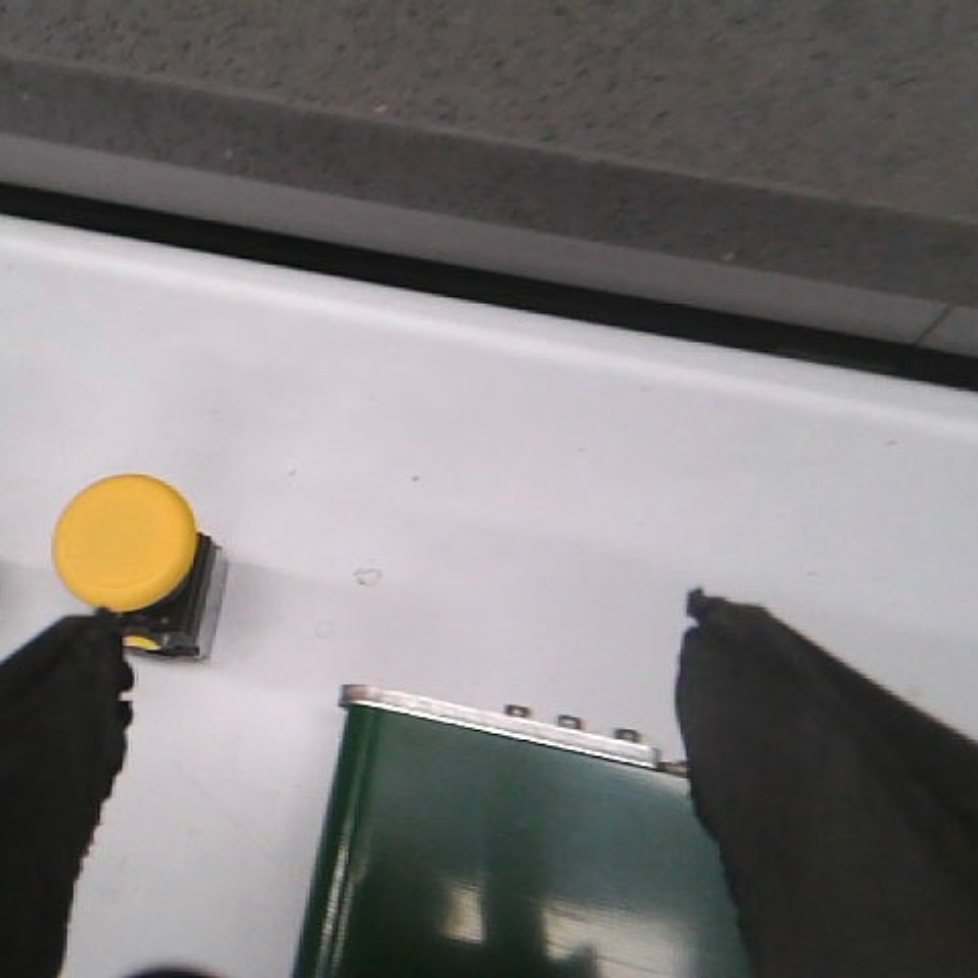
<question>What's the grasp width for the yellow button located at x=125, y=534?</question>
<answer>about 3.8 centimetres</answer>
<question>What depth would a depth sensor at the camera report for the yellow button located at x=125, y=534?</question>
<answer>about 26.9 centimetres</answer>
